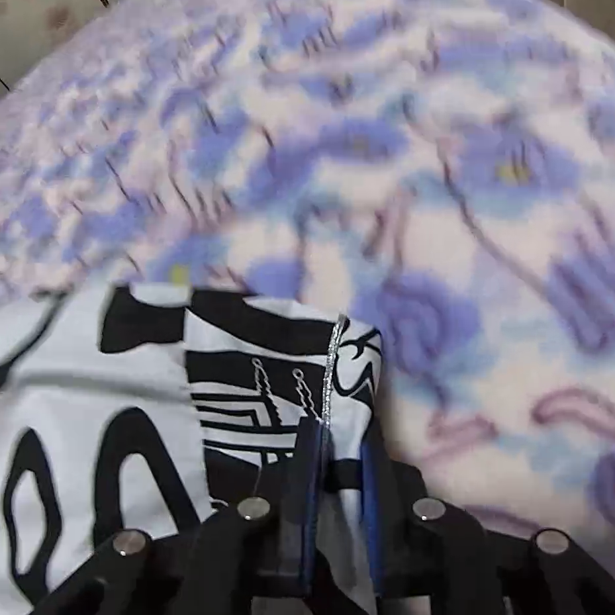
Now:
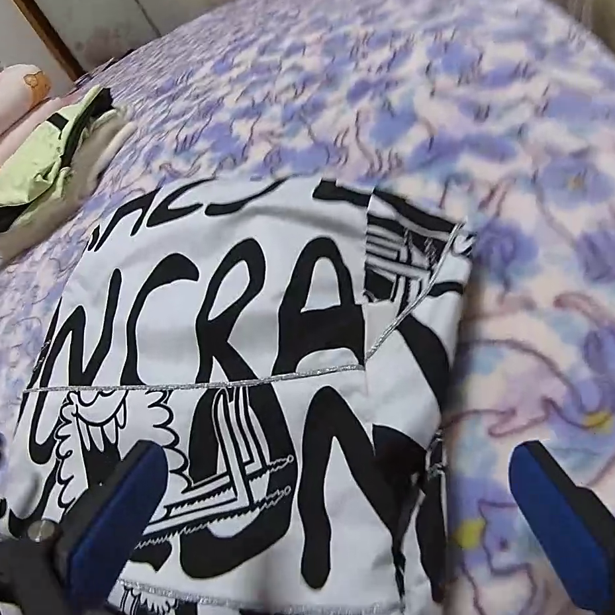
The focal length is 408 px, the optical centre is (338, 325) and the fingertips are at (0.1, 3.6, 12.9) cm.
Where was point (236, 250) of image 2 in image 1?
[19, 451]
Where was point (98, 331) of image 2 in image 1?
out of view
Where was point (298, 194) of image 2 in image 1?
[79, 342]
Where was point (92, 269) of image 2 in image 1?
out of view
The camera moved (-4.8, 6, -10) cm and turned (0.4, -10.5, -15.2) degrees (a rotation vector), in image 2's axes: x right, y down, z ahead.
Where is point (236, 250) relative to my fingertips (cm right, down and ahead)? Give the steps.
Same point in image 1: (19, 451)
Lens distortion: too large to triangulate
Depth by eye ≈ 23.2 cm
Right of the camera ≈ -6.0 cm
Down from the camera ≈ -4.4 cm
From the fingertips = (right, down, depth) − fingertips = (-6.0, -4.4, 23.2) − (0.1, 3.6, 12.9) = (-6.1, -8.0, 10.3) cm
Between the fingers? no
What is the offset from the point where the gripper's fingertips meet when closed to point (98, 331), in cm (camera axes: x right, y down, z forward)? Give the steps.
Same point in image 1: out of view, so can't triangulate
Depth by eye ≈ 24.5 cm
Right of the camera ≈ -16.5 cm
Down from the camera ≈ 0.5 cm
From the fingertips = (right, down, depth) − fingertips = (-16.5, 0.5, 24.5) − (0.1, 3.6, 12.9) = (-16.6, -3.1, 11.6) cm
Between the fingers? no
